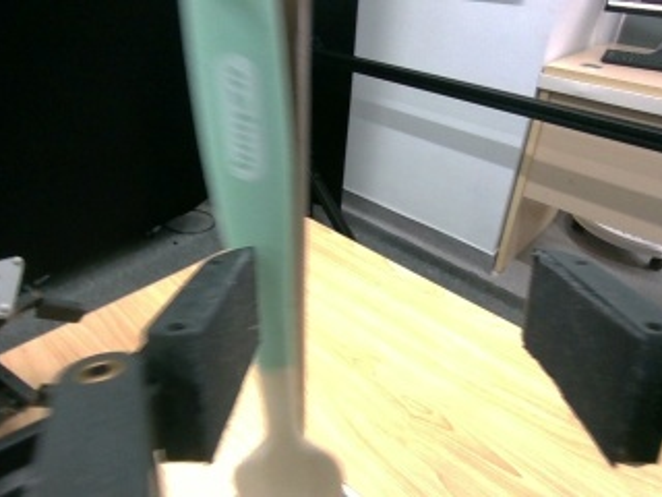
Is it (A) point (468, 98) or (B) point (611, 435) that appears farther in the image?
(A) point (468, 98)

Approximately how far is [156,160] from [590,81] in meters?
1.41

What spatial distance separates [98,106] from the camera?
1.39 metres

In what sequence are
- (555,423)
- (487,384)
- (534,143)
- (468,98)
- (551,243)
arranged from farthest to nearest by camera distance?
(551,243)
(534,143)
(468,98)
(487,384)
(555,423)

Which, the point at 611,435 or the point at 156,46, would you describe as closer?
the point at 611,435

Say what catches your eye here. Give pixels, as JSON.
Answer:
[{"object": "green-handled utensil", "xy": [255, 187]}]

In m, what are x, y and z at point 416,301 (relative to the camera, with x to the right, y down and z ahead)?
(0.116, 0.071, 0.600)

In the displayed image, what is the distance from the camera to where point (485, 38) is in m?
1.36

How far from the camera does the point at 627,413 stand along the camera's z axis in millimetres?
69

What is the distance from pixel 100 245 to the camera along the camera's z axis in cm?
158.9

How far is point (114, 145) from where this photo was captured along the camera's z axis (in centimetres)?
148.4

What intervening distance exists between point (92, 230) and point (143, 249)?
19.9 centimetres

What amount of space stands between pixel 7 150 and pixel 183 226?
665mm

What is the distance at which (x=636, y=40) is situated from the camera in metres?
1.61

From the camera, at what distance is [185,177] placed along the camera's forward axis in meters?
1.75

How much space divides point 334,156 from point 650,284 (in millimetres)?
1280

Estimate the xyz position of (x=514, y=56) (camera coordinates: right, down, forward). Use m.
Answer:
(0.556, -0.581, 1.329)

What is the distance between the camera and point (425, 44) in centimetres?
151.3
